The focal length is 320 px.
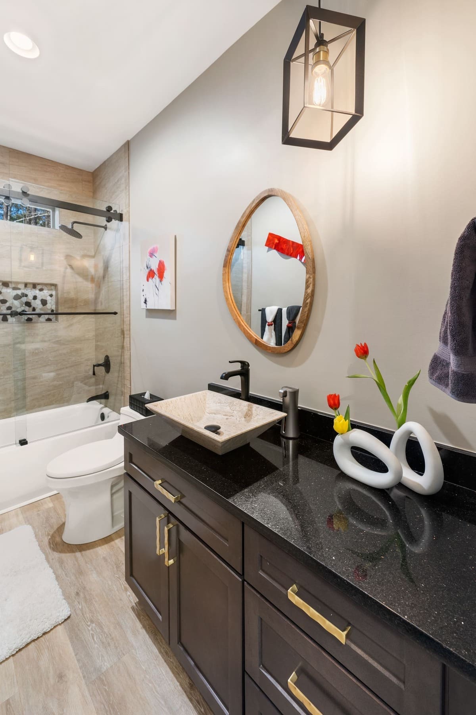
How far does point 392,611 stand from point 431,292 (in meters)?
0.85

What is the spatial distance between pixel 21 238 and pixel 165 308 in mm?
1410

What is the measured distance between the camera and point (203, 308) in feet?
6.16

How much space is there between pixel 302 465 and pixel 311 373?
41 cm

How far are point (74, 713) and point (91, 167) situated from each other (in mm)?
3673

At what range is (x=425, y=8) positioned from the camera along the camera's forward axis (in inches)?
38.5

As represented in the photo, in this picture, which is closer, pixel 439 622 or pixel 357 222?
pixel 439 622

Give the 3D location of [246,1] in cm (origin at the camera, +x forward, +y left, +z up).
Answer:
(140, -4, 155)

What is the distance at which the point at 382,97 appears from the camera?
1.08 m

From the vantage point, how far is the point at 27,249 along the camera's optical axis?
2564mm

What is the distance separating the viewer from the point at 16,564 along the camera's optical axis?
1.74 m

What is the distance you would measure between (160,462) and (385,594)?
0.80 m

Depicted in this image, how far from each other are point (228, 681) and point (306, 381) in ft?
3.29

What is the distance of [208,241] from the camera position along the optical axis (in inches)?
71.5

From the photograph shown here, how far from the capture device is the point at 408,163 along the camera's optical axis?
103 centimetres

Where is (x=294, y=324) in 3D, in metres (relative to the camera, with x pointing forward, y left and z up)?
(1.40, -0.25, 0.14)

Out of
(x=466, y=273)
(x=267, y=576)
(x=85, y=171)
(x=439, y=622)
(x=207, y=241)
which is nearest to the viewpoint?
(x=439, y=622)

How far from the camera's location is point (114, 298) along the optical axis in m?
2.77

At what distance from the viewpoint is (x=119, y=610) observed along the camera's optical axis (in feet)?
4.97

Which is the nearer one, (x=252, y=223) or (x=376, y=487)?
(x=376, y=487)

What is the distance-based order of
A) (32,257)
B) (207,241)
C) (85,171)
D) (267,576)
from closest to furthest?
(267,576), (207,241), (32,257), (85,171)

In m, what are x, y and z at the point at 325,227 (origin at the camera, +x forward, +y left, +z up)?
(1.28, -0.35, 0.52)
